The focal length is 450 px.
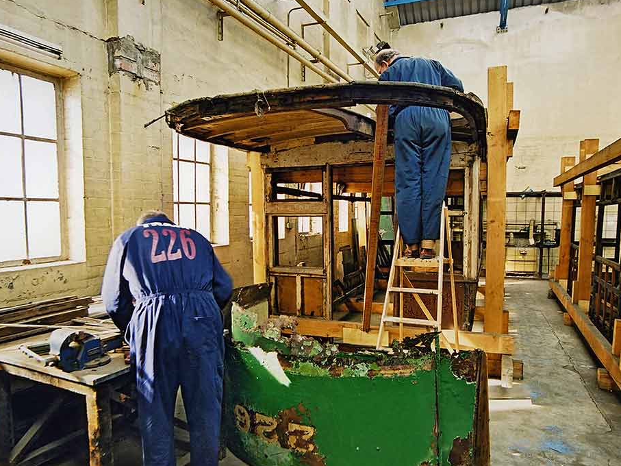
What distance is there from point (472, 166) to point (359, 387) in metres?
3.22

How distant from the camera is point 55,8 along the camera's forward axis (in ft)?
14.1

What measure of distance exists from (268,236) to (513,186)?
30.3ft

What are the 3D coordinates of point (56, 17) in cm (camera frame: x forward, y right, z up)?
(430, -241, 204)

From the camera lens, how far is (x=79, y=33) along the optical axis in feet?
14.8

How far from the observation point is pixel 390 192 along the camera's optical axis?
23.3 ft

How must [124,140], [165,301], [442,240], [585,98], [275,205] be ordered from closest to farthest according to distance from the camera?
[165,301] < [442,240] < [124,140] < [275,205] < [585,98]

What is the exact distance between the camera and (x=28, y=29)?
13.3ft

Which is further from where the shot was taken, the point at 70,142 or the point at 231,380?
the point at 70,142

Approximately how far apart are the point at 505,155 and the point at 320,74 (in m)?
5.61

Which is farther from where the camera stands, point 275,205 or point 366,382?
point 275,205

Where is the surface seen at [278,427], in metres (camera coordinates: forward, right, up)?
(2.99, -0.22, -1.30)

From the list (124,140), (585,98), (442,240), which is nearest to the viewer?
(442,240)

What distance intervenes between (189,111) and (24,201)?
1876 mm

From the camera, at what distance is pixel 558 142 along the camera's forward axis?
12347 millimetres

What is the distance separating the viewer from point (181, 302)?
9.24 ft

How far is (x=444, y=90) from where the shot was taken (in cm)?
346

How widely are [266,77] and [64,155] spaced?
14.1 ft

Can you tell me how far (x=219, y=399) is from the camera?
2.92 m

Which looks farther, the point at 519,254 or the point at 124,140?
the point at 519,254

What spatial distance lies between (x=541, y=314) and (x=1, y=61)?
8.64 metres

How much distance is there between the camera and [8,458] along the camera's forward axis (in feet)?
10.1

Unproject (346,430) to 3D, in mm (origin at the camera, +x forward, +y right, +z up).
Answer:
(2834, 231, -1256)
